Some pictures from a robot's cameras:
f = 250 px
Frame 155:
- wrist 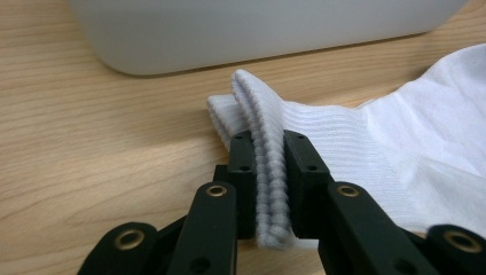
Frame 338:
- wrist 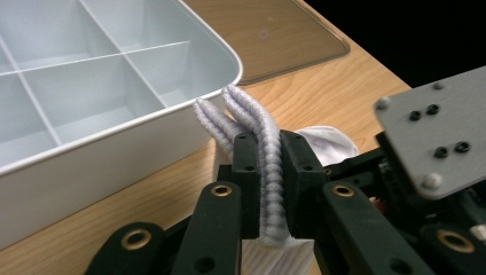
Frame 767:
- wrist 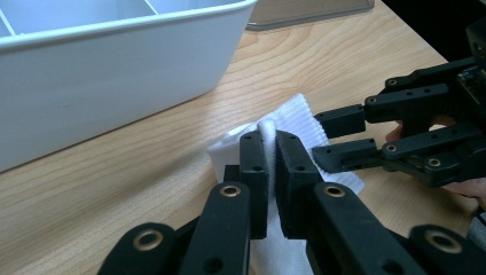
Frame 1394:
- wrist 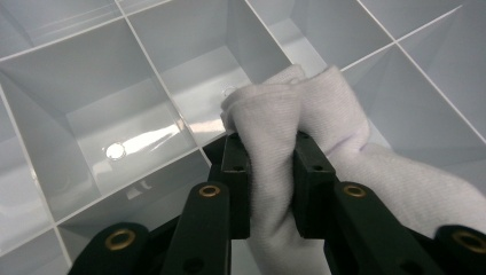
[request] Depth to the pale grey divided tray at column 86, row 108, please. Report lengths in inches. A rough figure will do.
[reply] 9
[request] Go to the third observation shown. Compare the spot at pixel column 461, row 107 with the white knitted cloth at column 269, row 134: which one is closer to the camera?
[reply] white knitted cloth at column 269, row 134
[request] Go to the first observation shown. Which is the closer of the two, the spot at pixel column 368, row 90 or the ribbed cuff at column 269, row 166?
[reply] ribbed cuff at column 269, row 166
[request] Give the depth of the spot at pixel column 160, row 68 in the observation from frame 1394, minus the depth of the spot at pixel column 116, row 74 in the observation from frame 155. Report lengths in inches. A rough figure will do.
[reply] 3
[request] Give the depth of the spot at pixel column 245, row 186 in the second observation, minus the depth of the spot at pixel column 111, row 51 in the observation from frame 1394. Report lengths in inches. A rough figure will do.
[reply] -5
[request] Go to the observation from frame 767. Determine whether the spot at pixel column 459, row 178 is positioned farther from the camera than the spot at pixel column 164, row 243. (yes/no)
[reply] Yes
